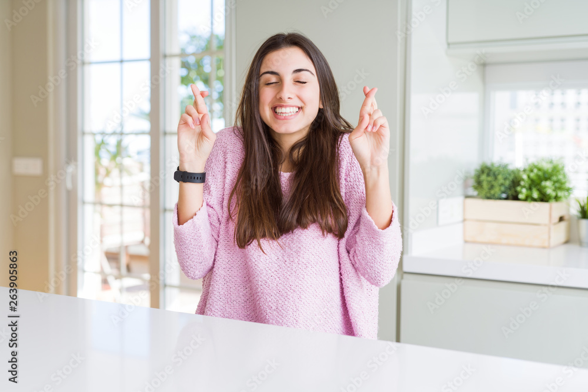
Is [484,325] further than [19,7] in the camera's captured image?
No

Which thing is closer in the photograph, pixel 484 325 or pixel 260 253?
pixel 260 253

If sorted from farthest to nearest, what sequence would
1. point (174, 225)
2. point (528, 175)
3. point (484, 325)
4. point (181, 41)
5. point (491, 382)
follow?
point (181, 41) > point (528, 175) > point (484, 325) > point (174, 225) > point (491, 382)

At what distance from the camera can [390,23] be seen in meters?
1.64

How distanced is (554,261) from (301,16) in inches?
47.0

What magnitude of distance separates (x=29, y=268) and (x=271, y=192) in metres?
2.33

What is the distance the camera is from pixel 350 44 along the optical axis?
1703 millimetres

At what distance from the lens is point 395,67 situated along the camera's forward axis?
1.64m

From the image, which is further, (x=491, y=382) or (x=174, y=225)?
(x=174, y=225)

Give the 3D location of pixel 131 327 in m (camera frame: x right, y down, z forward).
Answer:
(-0.24, 0.19, 0.71)

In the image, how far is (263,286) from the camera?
1.10 meters

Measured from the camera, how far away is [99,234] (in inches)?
112

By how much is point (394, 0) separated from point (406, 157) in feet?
1.70

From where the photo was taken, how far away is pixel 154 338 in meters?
0.67

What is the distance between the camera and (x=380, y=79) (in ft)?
5.48

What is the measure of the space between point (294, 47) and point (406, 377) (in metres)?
0.82

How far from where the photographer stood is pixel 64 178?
2.79m

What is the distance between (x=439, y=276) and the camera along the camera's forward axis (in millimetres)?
1648

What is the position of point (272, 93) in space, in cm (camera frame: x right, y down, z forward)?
(-5, -23, 112)

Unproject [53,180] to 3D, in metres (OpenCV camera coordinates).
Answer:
(-1.36, -0.09, 2.78)

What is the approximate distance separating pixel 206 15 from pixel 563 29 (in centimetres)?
156

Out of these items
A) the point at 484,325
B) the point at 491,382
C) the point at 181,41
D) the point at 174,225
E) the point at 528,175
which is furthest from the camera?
the point at 181,41

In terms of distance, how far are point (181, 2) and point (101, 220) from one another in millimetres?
1287
